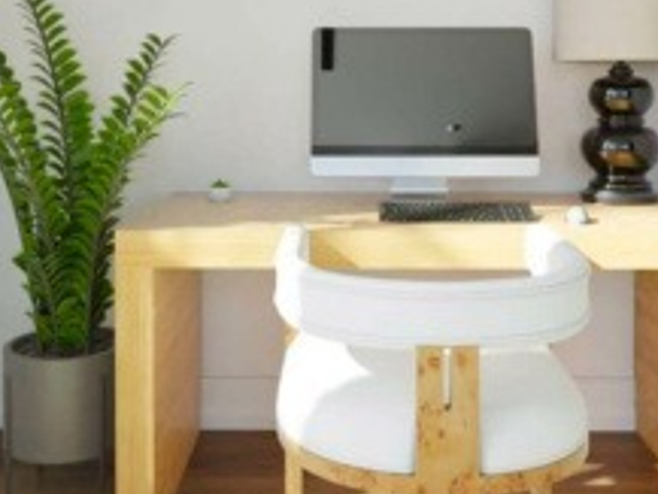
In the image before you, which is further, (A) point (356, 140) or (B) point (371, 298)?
(A) point (356, 140)

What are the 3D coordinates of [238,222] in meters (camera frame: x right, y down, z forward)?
(-0.20, -0.05, 2.82)

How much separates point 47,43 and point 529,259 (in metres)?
1.25

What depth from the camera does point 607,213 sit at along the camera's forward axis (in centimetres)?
296

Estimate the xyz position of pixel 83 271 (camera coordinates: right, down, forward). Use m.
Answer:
(-0.56, 0.05, 2.98)

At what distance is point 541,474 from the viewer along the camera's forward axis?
6.18ft

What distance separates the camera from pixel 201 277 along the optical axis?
353 centimetres

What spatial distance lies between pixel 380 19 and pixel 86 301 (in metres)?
1.12

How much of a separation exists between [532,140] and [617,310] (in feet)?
2.18

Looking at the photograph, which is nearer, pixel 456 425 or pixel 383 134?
pixel 456 425

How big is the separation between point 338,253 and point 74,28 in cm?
119

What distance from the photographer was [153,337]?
2.73m

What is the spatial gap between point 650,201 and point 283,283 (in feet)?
5.16

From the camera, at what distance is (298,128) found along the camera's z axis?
11.6 ft

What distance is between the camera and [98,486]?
3.07 meters

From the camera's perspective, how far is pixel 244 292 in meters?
3.59

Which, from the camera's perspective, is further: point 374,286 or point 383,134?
point 383,134

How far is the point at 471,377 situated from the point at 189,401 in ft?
5.49

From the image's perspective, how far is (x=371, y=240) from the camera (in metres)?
2.74

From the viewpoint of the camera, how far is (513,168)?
10.4ft

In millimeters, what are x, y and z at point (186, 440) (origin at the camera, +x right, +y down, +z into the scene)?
(-355, 482, 3273)
